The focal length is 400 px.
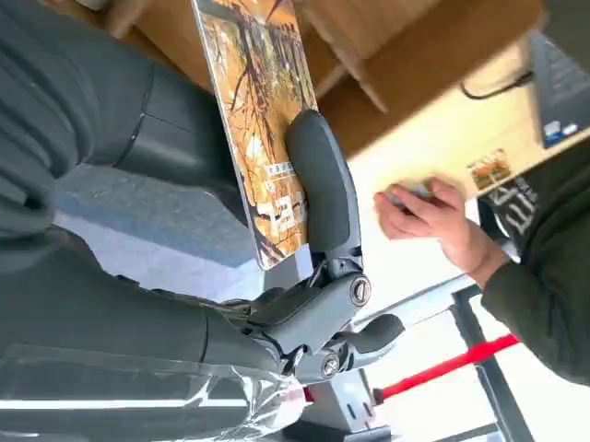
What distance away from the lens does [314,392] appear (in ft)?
3.993

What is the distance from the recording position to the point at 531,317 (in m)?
0.704

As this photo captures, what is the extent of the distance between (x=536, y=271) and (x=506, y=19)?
0.708m

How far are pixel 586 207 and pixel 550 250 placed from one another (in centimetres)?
10.4

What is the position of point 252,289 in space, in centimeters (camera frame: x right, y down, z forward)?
(-24.5, 40.3, 237.0)

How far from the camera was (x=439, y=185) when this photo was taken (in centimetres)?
55.3

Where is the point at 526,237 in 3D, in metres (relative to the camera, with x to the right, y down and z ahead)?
(0.497, 0.035, 0.810)

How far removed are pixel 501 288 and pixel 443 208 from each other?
28.3 centimetres

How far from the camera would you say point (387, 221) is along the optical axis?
57.1 cm

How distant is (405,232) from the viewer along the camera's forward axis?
1.899 ft

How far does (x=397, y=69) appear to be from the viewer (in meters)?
0.240

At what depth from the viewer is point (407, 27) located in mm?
246

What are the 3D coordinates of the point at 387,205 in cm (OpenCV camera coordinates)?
(13.3, -2.2, 56.2)

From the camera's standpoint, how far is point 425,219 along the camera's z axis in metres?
0.567

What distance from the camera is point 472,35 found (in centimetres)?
21.4
